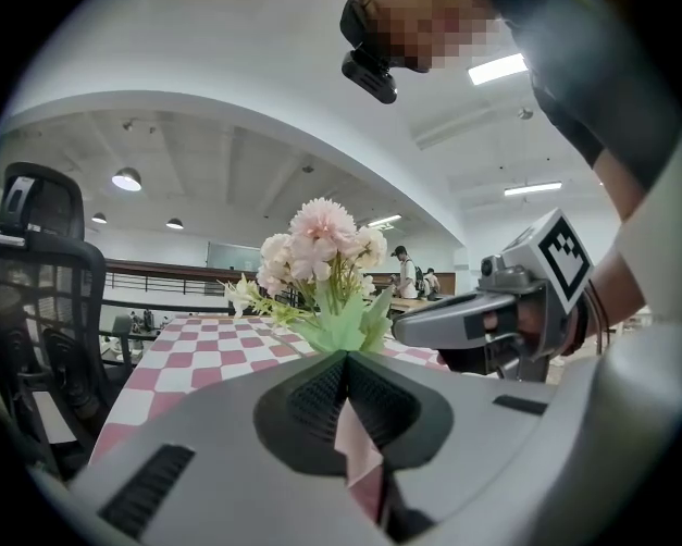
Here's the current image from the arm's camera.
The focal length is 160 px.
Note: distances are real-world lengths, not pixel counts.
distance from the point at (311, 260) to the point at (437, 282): 209.2 in
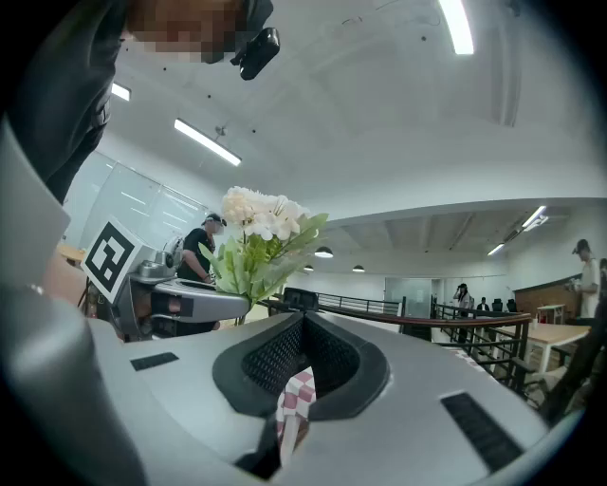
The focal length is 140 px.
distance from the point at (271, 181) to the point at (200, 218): 69.3 in
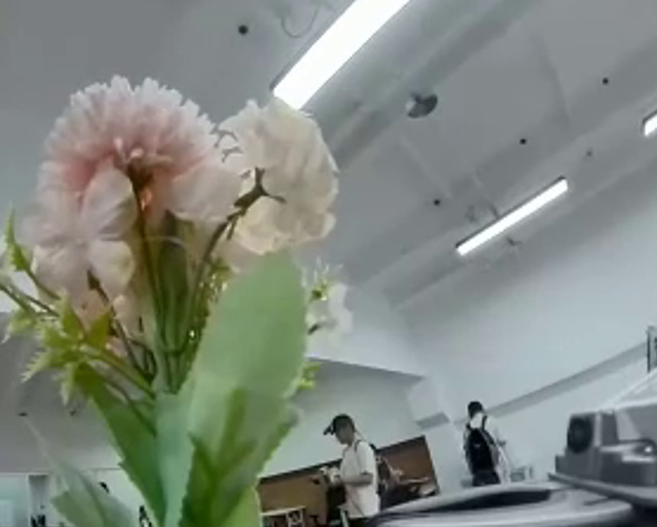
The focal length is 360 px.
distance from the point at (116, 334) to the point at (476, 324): 226.3 in
